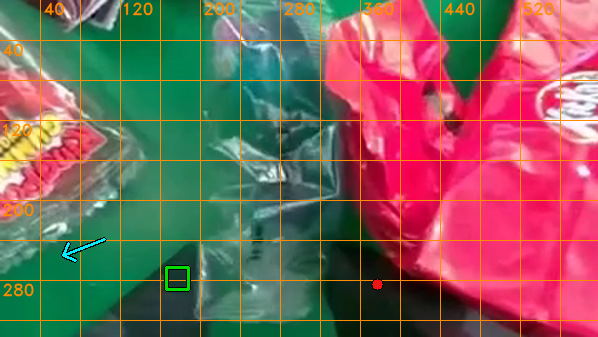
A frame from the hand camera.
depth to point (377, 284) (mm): 86
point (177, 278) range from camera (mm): 85
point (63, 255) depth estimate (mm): 109
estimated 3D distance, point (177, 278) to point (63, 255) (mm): 38
